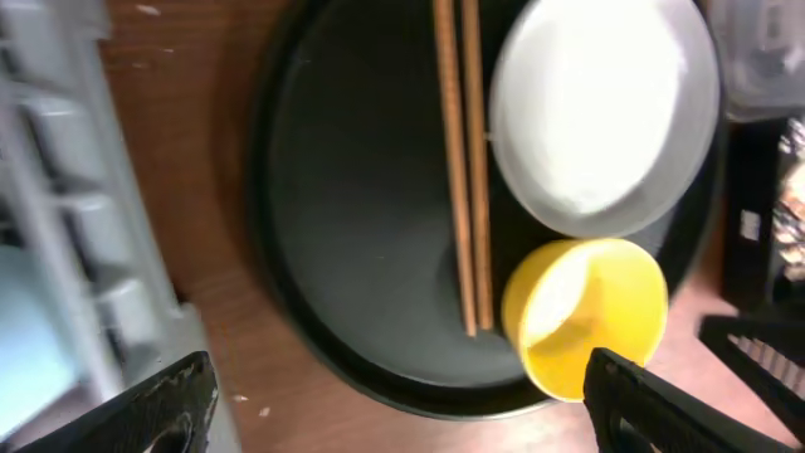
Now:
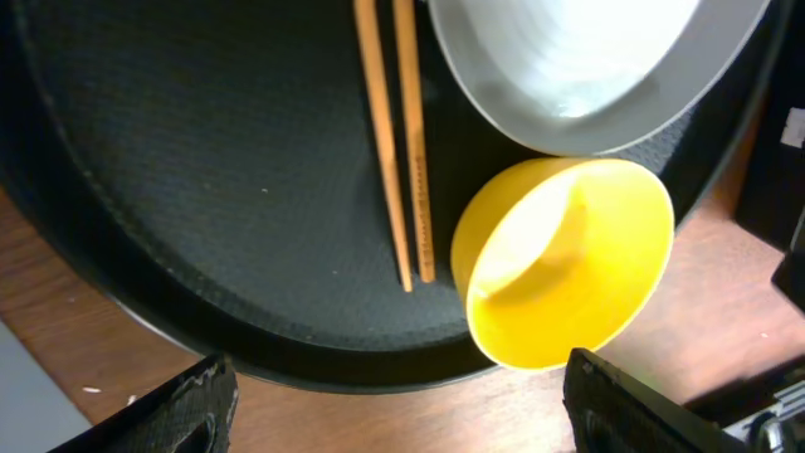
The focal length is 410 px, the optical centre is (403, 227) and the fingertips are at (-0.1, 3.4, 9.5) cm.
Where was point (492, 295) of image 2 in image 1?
[535, 345]
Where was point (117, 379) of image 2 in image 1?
[260, 391]
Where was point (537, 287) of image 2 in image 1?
[568, 342]
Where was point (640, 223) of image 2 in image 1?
[642, 290]
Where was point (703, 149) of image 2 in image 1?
[684, 239]
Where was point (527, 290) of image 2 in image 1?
[561, 343]
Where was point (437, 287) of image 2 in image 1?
[493, 335]
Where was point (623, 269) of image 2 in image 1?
[631, 330]
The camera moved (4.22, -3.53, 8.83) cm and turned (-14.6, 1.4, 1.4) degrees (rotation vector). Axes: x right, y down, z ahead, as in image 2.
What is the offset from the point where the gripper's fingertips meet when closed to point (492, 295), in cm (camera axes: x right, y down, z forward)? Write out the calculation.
Match in image 1: (535, 345)
Lens distortion: small
With the camera's turn undone = (535, 345) rotated by (14.6, -1.4, -1.4) degrees = (521, 234)
Disparity in y = 234 - 295 = -61 px
Pixels from centre = 234 - 227 = 7 px
Depth = (focal length * move down - pixels from centre * move ahead) / disparity = (410 * (-3.53) - 7 * 8.83) / (-61) = (-1447.3 - 61.81) / (-61) = -1509.11 / (-61) = 24.7 cm
Right of the camera = (x - centre x) * depth / focal length = (492 - 403) * 24.7 / 410 = 5.4 cm
Down from the camera = (y - centre y) * depth / focal length = (295 - 227) * 24.7 / 410 = 4.1 cm
From the fingertips = (right, down, depth) - fingertips = (5.4, 4.1, 24.7) - (-0.1, 3.4, 9.5) = (5.5, 0.7, 15.2) cm
Between the fingers? no
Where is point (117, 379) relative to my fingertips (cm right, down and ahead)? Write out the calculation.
Match in image 1: (260, 391)
Lens distortion: small
With the camera's turn undone = (260, 391) rotated by (14.6, -1.4, -1.4) degrees = (261, 283)
Disparity in x = 261 - 117 = 144 px
Pixels from centre = 261 - 403 = -142 px
Depth = (focal length * move right - pixels from centre * move ahead) / disparity = (410 * 4.22 - (-142) * 8.83) / 144 = (1730.2 - (-1253.86)) / 144 = 2984.06 / 144 = 20.7 cm
Right of the camera: about -14.6 cm
Down from the camera: about 7.8 cm
From the fingertips = (right, down, depth) - fingertips = (-14.6, 7.8, 20.7) - (-0.1, 3.4, 9.5) = (-14.5, 4.4, 11.2) cm
Between the fingers? no
